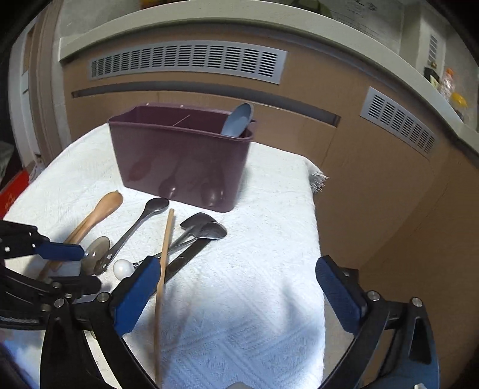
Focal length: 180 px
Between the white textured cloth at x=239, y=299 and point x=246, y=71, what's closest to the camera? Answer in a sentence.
The white textured cloth at x=239, y=299 is closest.
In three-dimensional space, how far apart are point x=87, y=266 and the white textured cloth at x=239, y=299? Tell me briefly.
17 cm
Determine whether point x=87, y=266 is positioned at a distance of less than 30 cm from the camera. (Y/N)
Y
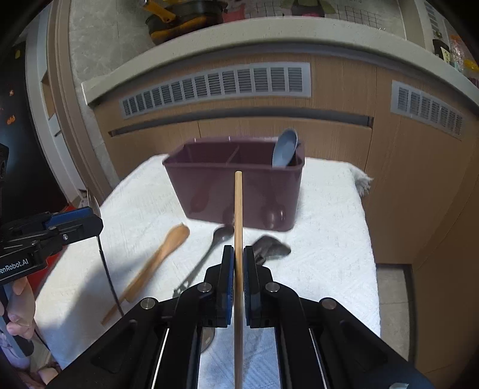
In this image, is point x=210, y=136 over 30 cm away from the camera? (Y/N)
Y
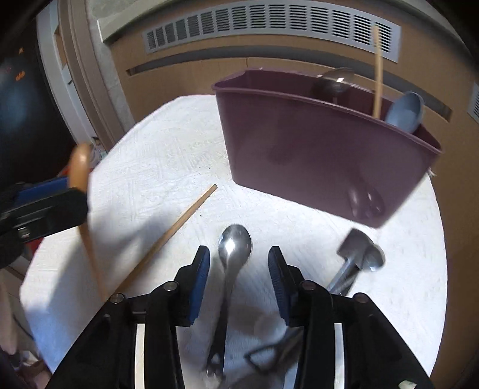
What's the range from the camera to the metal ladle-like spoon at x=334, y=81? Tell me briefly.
12 cm, roughly.
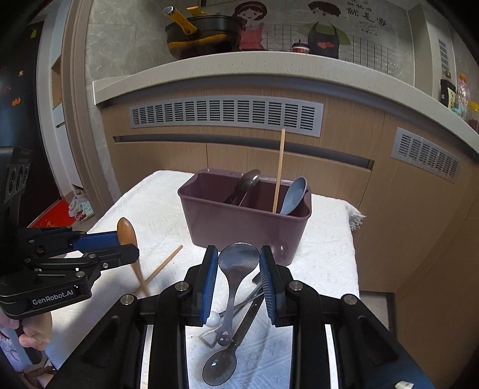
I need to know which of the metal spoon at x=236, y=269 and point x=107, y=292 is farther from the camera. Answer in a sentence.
The more distant is point x=107, y=292.
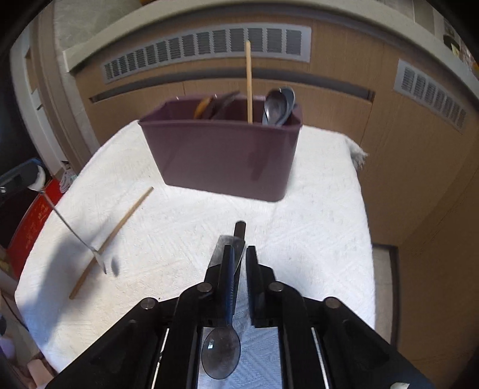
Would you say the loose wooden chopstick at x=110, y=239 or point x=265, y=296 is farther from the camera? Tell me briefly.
Farther: the loose wooden chopstick at x=110, y=239
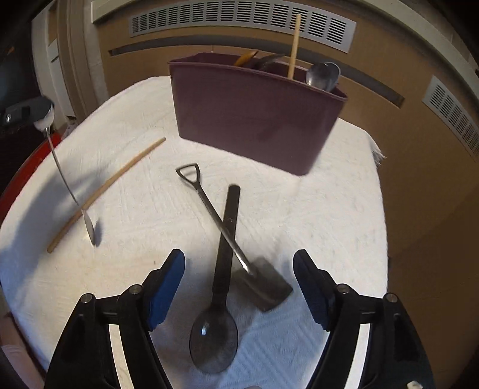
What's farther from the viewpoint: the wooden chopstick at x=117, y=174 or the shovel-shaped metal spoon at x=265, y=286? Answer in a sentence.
The farther one is the wooden chopstick.
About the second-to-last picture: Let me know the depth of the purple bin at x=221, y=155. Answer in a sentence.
It's 19 cm away.
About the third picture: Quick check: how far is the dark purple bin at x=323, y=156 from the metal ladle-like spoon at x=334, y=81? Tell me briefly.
~8 cm
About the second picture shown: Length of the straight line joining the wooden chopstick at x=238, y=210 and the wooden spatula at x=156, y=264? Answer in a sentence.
It comes to 16 cm.
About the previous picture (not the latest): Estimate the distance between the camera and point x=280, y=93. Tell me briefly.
About 18 cm.
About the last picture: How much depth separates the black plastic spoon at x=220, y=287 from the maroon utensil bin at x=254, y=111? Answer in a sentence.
The maroon utensil bin at x=254, y=111 sits 3 cm further back.
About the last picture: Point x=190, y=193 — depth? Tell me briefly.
About 18 cm from the camera.
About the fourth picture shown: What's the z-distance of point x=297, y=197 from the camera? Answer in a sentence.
It's roughly 27 cm from the lens.
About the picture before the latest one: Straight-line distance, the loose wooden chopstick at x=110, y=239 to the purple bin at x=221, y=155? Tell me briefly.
Straight line: 18 cm.
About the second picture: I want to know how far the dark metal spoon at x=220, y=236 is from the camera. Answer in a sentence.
It's roughly 26 cm from the lens.
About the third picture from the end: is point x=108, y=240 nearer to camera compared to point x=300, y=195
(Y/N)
Y
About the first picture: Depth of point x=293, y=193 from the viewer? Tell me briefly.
Depth: 30 cm.
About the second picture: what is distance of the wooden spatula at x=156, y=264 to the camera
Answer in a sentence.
I'd estimate 23 cm.
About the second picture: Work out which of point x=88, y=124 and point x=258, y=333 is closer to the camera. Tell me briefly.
Going with point x=258, y=333.
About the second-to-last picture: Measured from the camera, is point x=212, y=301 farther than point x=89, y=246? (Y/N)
N
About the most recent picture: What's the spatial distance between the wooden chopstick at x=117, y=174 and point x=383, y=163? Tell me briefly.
About 54 cm.
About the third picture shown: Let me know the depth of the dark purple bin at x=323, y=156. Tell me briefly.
Somewhere near 12 cm.
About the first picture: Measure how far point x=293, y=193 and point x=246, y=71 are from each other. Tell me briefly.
approx 27 cm
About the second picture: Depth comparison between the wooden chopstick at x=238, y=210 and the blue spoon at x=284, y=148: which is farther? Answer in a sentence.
The blue spoon lies farther out.
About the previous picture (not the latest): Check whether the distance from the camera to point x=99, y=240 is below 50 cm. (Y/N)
Y
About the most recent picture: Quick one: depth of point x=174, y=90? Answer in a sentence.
That's 17 cm.
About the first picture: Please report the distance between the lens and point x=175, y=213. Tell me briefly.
23 cm or so.
